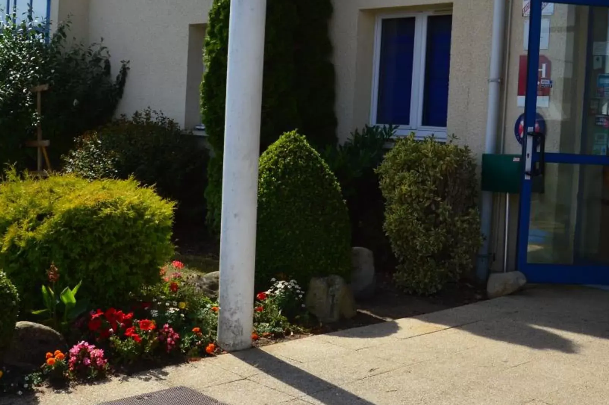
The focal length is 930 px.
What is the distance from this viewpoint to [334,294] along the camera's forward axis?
7.40m

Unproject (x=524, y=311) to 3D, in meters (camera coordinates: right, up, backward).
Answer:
(1.82, -0.90, -7.68)

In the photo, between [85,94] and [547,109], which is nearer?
[547,109]

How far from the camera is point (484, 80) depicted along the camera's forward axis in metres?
8.85

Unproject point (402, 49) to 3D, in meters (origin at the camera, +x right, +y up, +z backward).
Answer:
(1.07, 1.66, -10.13)

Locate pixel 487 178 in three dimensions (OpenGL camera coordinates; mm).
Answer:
(1701, 227, -8630)

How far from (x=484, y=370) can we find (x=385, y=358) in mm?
689

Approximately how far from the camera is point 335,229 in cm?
760

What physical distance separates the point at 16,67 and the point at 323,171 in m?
7.31

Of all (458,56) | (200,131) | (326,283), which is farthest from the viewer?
(200,131)

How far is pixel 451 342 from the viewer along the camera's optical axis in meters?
6.79

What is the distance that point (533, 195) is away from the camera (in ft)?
27.7

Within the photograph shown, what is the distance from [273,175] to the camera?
7696mm

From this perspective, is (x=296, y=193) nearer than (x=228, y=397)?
No

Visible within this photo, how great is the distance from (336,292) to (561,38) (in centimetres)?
316

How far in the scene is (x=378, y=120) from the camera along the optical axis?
1036 centimetres

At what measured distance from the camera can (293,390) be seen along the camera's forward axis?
18.7 ft

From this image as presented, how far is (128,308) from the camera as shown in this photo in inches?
273

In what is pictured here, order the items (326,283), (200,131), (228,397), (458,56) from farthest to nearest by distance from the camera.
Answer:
1. (200,131)
2. (458,56)
3. (326,283)
4. (228,397)

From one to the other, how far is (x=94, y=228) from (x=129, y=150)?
4.67 m

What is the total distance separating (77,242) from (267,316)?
151 cm

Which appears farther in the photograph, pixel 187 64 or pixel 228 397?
pixel 187 64

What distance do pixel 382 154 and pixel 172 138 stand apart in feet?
10.7
